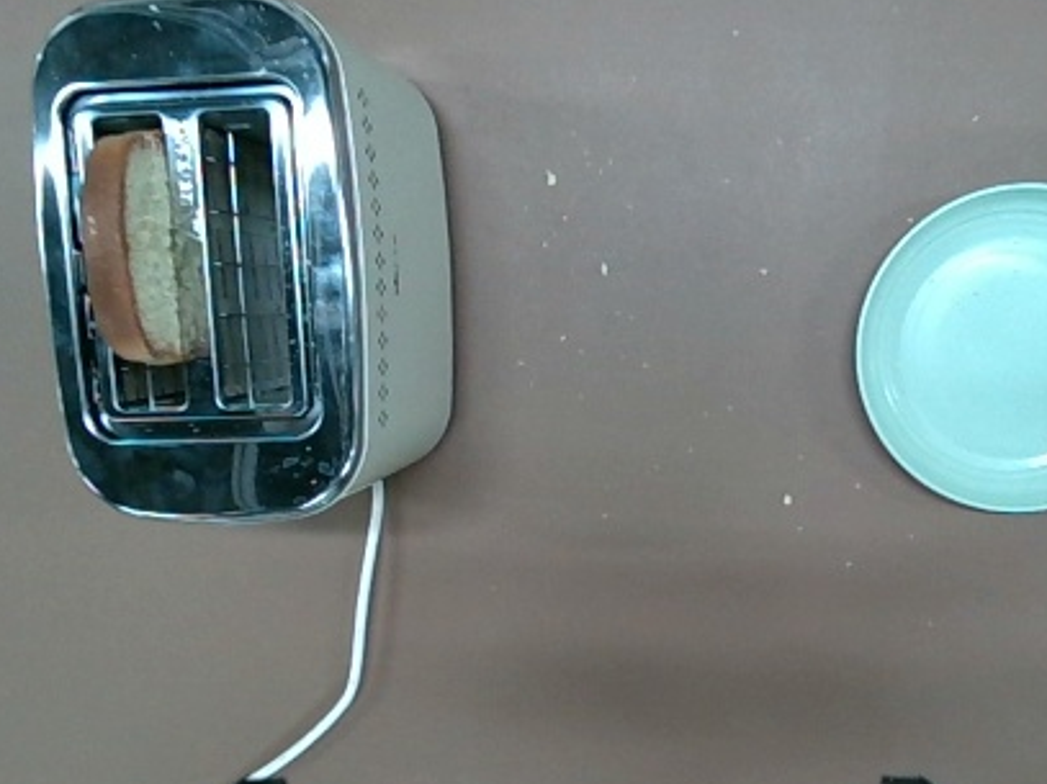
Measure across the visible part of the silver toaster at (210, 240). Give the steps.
Physical size ≈ 21.0 cm
Edges: (43, 253), (446, 222)
Size in the image = √((446 − 43)² + (253 − 222)²) = 404 px
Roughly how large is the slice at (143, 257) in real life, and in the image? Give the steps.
Physical size ≈ 9.9 cm
Edges: (126, 136), (158, 362)
Size in the image = √((158 − 126)² + (362 − 136)²) = 228 px
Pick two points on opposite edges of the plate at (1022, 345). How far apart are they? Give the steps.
Physical size ≈ 19.8 cm
Edges: (1023, 183), (1023, 510)
Size in the image = 510 − 183 = 327 px
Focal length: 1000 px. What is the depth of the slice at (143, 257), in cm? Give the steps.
Depth = focal length × physical size / size in the image = 1000 × 9.9 / 228 = 43.4 cm
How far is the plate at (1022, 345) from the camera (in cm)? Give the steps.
Depth = focal length × physical size / size in the image = 1000 × 19.8 / 327 = 60.6 cm
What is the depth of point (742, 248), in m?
0.622
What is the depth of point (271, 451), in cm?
47.1
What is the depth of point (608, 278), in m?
0.630
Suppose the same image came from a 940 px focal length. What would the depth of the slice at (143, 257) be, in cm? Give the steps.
Depth = focal length × physical size / size in the image = 940 × 9.9 / 228 = 40.8 cm
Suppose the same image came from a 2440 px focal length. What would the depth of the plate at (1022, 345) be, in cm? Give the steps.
Depth = focal length × physical size / size in the image = 2440 × 19.8 / 327 = 147.7 cm
